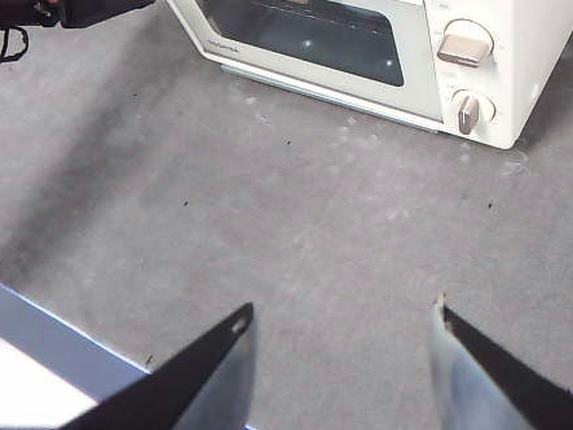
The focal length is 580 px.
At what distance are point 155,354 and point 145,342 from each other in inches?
0.66

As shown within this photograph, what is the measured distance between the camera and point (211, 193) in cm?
60.2

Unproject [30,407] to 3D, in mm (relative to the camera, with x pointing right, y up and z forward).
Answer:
(-224, -169, 544)

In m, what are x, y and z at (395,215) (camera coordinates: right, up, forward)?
(0.099, -0.001, 0.525)

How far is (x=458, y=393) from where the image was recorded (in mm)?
106

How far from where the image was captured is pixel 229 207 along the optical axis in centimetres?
58.7

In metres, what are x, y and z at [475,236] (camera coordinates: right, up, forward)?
(0.163, -0.019, 0.491)

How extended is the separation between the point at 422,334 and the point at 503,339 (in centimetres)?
6.4

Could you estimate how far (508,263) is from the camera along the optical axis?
1.542ft

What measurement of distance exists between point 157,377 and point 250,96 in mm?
577

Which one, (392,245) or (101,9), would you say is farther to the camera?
(101,9)

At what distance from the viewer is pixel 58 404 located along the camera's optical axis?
538 millimetres

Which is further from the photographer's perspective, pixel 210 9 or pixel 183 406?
pixel 210 9

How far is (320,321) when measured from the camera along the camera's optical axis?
0.50 metres

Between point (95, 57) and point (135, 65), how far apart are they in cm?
6.5

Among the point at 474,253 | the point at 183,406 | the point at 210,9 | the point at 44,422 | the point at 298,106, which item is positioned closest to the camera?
the point at 183,406

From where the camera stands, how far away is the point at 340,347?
483mm

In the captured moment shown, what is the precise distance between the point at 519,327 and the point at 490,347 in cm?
37.5

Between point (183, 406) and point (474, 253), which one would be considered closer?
point (183, 406)

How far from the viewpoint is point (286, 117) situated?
0.62 metres

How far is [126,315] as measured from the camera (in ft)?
1.85

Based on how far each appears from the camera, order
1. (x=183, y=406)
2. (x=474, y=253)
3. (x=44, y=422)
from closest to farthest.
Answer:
(x=183, y=406) < (x=474, y=253) < (x=44, y=422)

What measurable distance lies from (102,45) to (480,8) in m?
0.54
